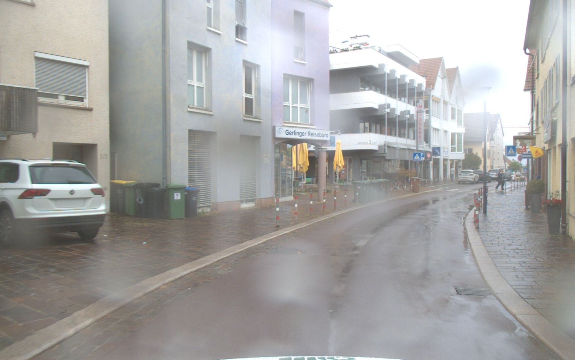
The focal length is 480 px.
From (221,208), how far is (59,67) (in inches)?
272

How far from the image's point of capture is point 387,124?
51.2 m

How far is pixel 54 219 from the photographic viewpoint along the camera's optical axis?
9145 millimetres

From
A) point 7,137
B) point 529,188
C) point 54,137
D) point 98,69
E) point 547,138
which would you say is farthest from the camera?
point 529,188

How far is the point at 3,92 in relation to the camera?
12.1 metres

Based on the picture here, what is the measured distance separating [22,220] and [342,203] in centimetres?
1589

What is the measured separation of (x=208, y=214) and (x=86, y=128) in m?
4.76

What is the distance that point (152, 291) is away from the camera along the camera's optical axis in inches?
249

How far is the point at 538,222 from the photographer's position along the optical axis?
15.4 meters

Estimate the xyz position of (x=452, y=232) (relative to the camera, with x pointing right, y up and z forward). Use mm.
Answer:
(4398, -1451, 13246)

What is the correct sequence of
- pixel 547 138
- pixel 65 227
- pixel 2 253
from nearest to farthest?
pixel 2 253
pixel 65 227
pixel 547 138

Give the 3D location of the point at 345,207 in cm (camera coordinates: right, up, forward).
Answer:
(237, -127, 2150)

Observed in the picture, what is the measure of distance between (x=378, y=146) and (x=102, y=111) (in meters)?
31.0

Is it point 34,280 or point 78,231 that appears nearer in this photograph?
point 34,280

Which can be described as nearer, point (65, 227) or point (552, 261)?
point (552, 261)

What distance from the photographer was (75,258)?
367 inches

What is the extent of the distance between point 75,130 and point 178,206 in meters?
4.09

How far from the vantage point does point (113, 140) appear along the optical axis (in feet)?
58.0

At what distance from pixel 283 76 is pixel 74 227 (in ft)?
45.7

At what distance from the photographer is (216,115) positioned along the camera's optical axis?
1755 centimetres

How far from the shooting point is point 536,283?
6890mm

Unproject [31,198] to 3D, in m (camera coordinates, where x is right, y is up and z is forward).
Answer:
(-4.80, -0.38, 8.92)

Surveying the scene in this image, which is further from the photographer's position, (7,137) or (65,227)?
(7,137)
